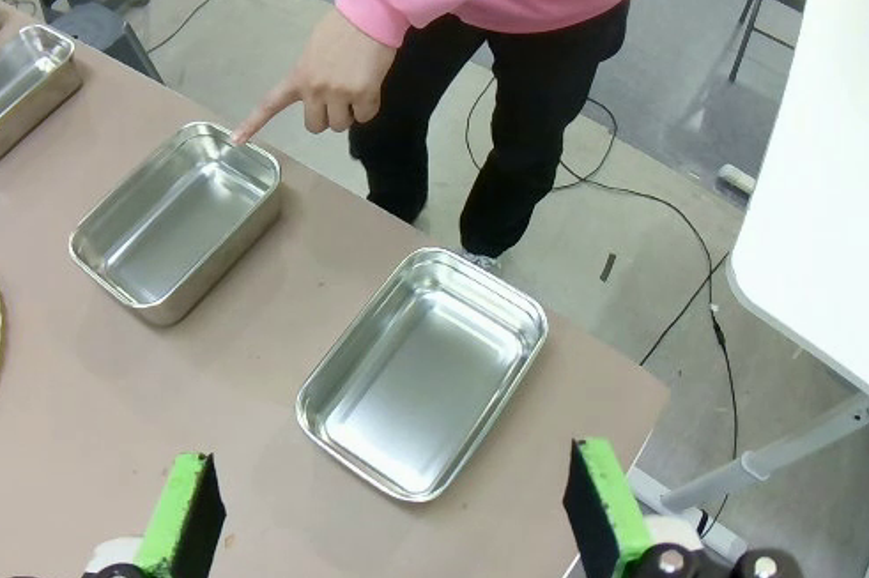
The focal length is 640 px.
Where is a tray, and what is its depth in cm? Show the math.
Pixel: (160, 239)
Endpoints: (110, 290), (253, 146)
Apparent size = √((253 - 110)² + (290 - 146)²) = 203 px
Real size ≈ 18.9 cm
Distance from the camera = focal length × real size / apparent size = 640 × 18.9 / 203 = 59.6 cm
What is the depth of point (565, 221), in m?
1.65
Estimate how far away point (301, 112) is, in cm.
192.6
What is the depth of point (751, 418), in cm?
134.8
